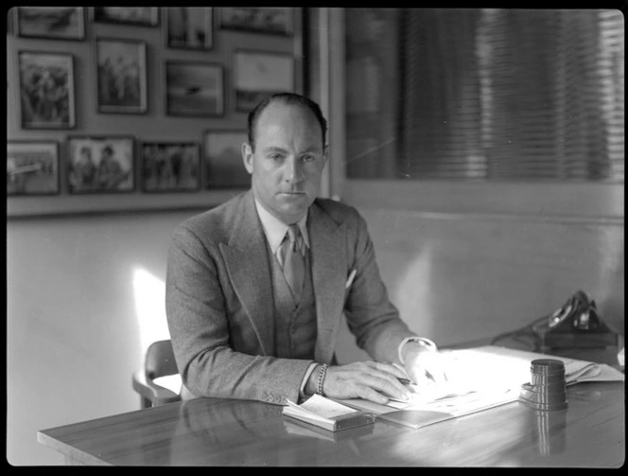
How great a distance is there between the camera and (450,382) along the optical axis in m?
2.01

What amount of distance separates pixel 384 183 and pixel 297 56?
840 millimetres

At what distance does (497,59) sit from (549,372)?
1.78m

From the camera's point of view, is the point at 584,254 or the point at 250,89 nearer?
the point at 584,254

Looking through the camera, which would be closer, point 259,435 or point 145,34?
point 259,435

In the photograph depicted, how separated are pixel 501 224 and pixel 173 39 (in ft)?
5.50

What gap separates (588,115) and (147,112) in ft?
6.16

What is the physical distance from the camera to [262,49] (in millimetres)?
3922

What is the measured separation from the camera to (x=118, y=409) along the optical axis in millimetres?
3625

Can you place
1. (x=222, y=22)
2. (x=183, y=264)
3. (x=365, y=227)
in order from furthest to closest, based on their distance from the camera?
1. (x=222, y=22)
2. (x=365, y=227)
3. (x=183, y=264)

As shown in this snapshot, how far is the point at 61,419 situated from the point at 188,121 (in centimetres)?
146

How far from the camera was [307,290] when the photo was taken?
2332 millimetres

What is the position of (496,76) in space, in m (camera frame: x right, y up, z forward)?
(0.76, 0.67, 3.29)

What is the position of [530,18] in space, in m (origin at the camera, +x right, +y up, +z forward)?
(0.87, 0.88, 3.17)

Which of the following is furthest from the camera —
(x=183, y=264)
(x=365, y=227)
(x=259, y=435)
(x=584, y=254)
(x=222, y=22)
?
(x=222, y=22)

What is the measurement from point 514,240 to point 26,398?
86.0 inches

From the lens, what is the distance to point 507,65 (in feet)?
10.7

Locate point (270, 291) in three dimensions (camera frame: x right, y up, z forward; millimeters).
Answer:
(-122, -153, 2248)

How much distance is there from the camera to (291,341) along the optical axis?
2324 mm

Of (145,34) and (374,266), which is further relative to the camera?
(145,34)

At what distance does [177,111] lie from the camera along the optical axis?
11.9 ft

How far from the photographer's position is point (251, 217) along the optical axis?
7.43 feet

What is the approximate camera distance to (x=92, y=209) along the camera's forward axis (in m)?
3.43
